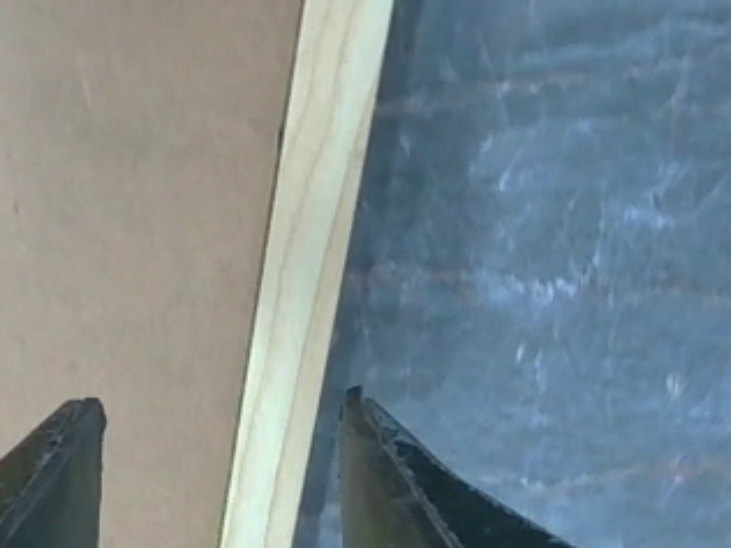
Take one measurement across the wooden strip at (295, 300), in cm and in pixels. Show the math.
Actual size ≈ 1.5 cm
Edge pixels: (259, 295), (335, 307)
Size in pixels = √((335 − 259)² + (307 − 295)²) = 77 px
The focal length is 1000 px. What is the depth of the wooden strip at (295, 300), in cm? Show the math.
Depth = focal length × actual size / size in pixels = 1000 × 1.5 / 77 = 19.5 cm
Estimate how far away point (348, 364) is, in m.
0.21
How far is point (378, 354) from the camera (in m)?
0.21
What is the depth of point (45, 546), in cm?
9.7
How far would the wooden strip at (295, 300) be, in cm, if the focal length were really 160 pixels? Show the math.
Depth = focal length × actual size / size in pixels = 160 × 1.5 / 77 = 3.1 cm
